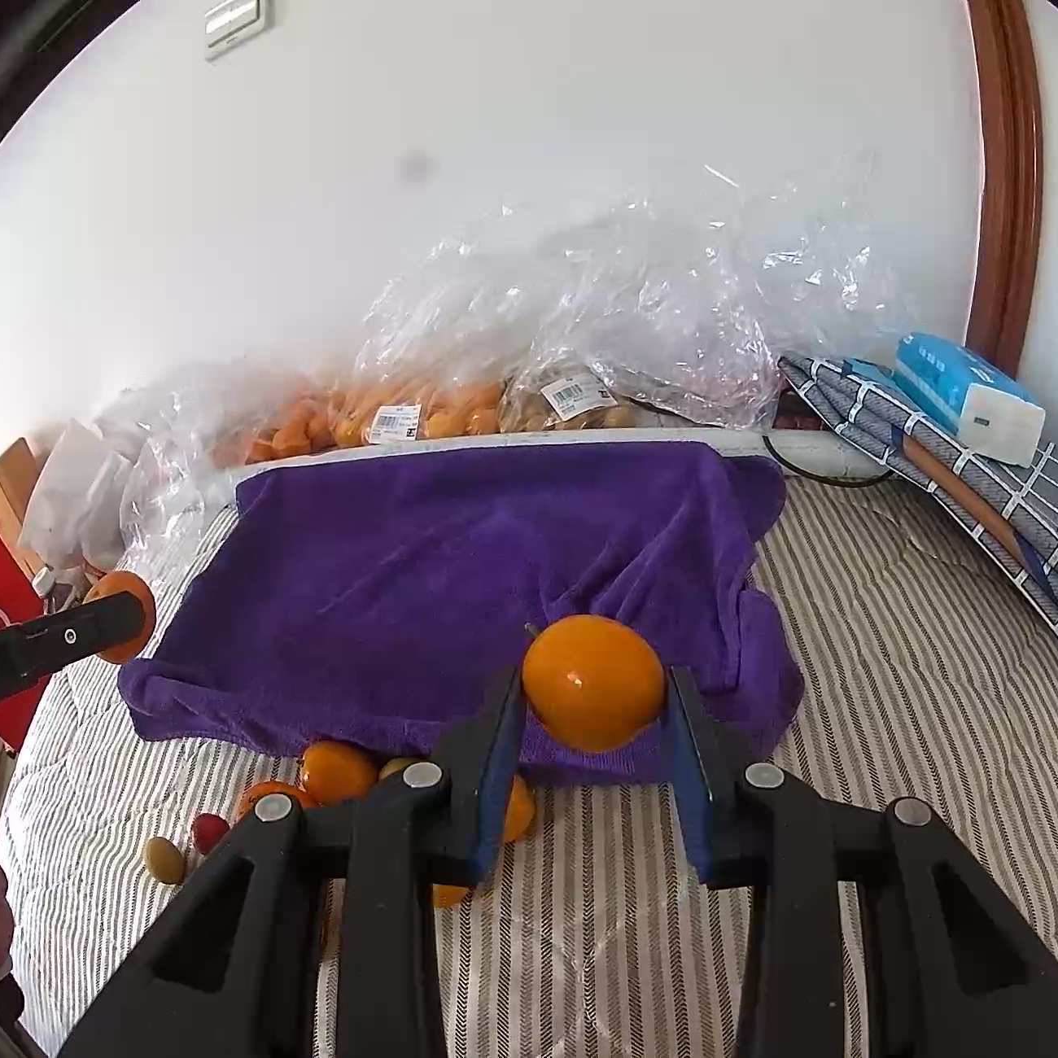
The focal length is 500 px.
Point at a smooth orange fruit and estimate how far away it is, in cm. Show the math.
Position in the image: (593, 681)
Endpoints: (546, 627), (636, 732)
Size in pixels = √((636 - 546)² + (732 - 627)²) = 138 px
True size ≈ 3.1 cm
Depth = focal length × true size / size in pixels = 500 × 3.1 / 138 = 11.2 cm
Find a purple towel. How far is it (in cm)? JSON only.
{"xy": [363, 601], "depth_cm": 27.4}
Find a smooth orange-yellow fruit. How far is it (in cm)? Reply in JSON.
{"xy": [336, 773], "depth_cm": 17.4}
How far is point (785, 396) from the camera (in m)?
0.36
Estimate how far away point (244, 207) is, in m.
0.33
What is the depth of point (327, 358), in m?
0.44
